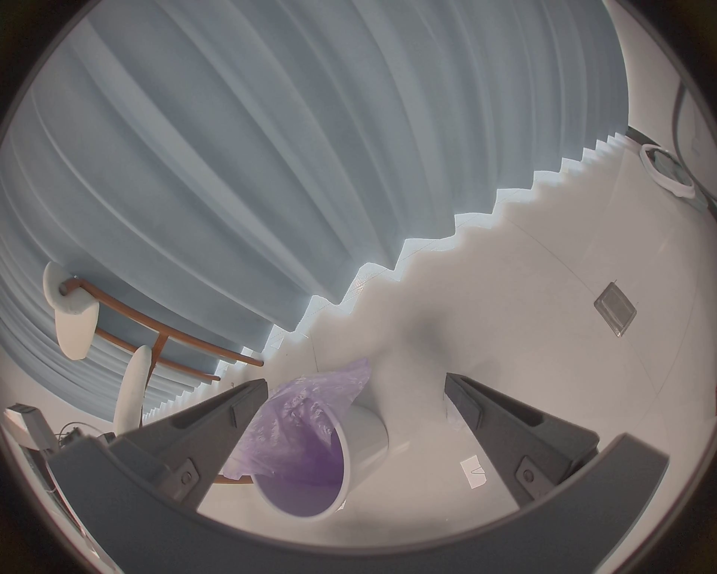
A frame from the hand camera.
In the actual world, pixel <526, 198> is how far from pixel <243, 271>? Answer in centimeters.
97.4 cm.
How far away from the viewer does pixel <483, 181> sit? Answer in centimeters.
47.8 cm.
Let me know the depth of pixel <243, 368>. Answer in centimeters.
73.3 cm.
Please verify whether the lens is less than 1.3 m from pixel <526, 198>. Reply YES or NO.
YES.
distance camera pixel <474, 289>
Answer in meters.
0.490 m.
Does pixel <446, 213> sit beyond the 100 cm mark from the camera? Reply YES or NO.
NO.
